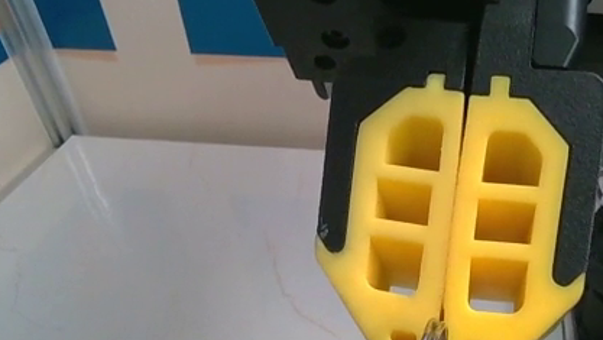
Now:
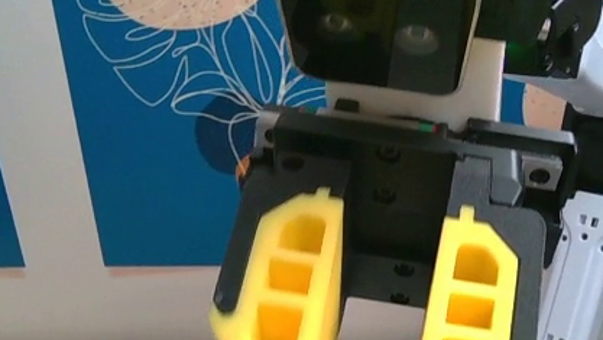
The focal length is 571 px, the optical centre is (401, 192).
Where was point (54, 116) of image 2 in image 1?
out of view
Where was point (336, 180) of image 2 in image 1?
moved
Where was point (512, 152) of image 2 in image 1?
moved
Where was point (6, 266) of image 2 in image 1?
[99, 49]
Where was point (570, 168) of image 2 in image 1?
moved
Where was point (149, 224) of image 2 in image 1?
[232, 10]
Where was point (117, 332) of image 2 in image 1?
[207, 120]
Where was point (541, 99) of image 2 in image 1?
out of view
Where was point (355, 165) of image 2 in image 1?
moved
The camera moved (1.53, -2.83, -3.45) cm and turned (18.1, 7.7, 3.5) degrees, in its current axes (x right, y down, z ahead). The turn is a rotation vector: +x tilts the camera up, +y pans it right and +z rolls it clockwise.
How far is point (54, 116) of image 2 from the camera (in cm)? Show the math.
Same point in image 1: out of view, so can't triangulate
Estimated depth ≈ 72.2 cm
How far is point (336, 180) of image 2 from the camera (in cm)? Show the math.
Same point in image 1: it moved, so can't triangulate
Estimated depth ≈ 15.1 cm
